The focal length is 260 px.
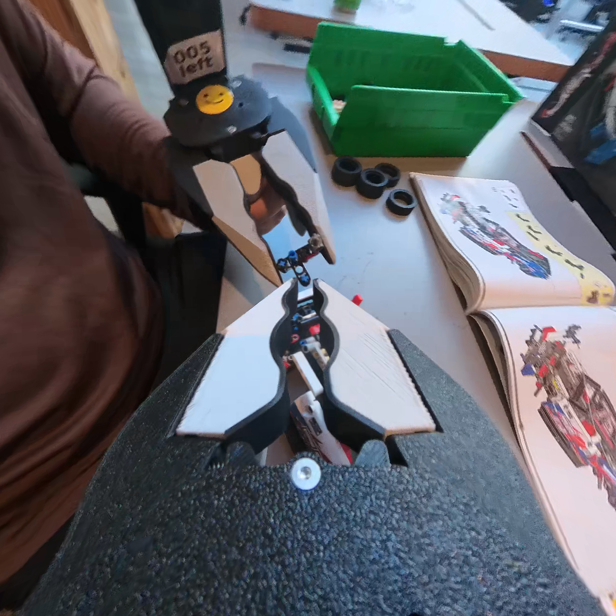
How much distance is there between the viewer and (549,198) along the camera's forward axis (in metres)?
0.46

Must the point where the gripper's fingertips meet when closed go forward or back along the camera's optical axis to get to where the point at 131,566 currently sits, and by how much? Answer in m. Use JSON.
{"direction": "back", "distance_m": 0.113}

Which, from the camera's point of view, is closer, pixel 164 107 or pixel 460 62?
pixel 460 62

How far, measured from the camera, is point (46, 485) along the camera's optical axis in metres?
0.23

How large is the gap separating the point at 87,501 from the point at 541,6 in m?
4.09

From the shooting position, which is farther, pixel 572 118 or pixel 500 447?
pixel 572 118

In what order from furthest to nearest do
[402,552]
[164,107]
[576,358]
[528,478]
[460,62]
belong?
[164,107]
[460,62]
[576,358]
[528,478]
[402,552]

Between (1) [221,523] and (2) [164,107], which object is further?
(2) [164,107]

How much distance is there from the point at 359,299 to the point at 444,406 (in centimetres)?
21.1

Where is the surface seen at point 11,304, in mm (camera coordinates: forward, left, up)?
(190, 218, 3)

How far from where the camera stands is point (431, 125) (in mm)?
408

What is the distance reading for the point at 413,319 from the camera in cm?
30.2

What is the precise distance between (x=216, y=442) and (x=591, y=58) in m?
0.86

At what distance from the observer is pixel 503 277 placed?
0.985ft

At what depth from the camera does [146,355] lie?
296 millimetres

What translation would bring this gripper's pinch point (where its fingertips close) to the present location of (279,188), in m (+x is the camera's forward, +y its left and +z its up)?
(0.030, 0.019, 0.071)

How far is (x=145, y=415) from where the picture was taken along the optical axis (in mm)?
67

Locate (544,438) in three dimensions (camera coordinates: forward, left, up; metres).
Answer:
(0.251, -0.230, -0.127)

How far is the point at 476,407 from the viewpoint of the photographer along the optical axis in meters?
0.07

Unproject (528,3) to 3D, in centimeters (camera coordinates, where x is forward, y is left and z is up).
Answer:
(228.6, -194.8, 269.2)

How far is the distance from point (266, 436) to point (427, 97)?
479mm

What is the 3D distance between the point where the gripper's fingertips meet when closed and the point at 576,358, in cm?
31.2

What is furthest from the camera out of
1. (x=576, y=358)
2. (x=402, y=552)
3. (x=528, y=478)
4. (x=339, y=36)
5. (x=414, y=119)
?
(x=339, y=36)

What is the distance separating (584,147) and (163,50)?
73.0 centimetres

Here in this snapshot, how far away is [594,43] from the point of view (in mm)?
480

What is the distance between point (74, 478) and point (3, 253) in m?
0.21

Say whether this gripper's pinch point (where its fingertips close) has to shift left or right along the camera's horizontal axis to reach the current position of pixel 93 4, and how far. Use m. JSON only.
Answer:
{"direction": "left", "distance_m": 0.489}
